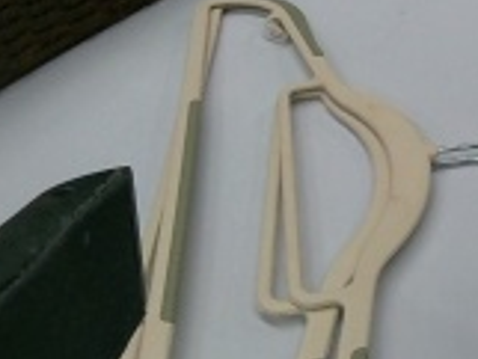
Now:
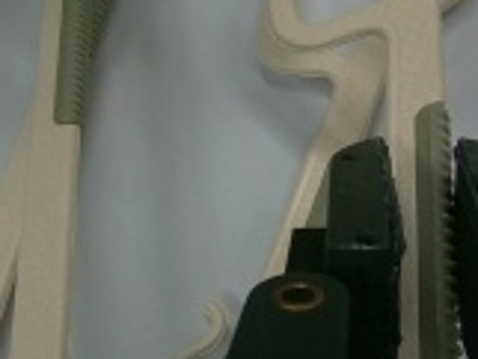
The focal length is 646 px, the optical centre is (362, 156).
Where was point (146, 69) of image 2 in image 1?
[185, 321]
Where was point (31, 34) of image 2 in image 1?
hidden
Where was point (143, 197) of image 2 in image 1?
out of view
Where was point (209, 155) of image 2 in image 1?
out of view
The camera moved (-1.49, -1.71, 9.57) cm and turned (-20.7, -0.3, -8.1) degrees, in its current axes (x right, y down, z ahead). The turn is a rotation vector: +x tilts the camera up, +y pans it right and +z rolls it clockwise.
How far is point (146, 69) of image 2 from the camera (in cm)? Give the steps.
In image 1: (185, 321)
Lens distortion: small
With the camera's turn undone = (185, 321) rotated by (20.7, 0.3, 8.1) degrees = (187, 59)
Shift in x = 187 − 146 = 41 px
Pixels from centre = 187 − 362 = -175 px
Depth = (focal length × move right − pixels from centre × move ahead) / shift = (646 × (-1.49) − (-175) × 9.57) / 41 = (-962.54 − (-1674.75)) / 41 = 712.21 / 41 = 17.4 cm
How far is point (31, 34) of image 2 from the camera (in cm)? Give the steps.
In image 1: hidden, so can't triangulate
Depth by eye ≈ 18.5 cm
